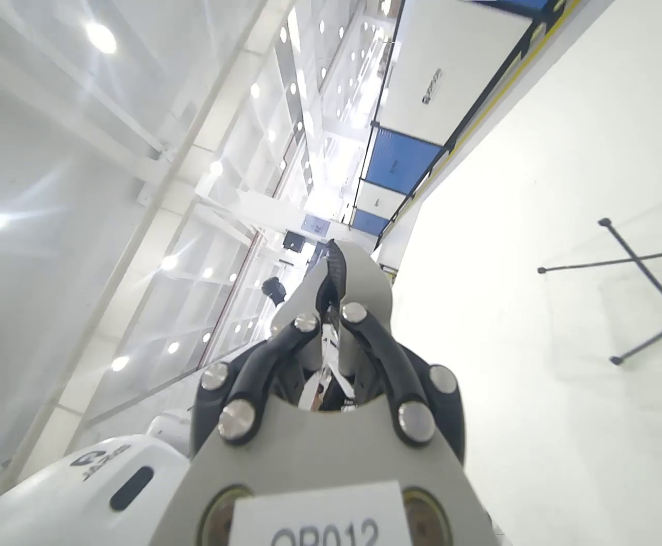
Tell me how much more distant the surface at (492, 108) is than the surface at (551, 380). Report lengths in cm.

192 centimetres

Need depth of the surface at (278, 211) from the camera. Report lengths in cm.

563 centimetres

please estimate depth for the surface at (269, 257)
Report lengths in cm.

681 centimetres

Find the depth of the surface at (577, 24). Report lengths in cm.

132 centimetres

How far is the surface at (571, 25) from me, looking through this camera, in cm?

138 centimetres

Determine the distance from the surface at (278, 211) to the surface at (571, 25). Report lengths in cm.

507 centimetres

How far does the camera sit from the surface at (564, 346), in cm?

19 centimetres

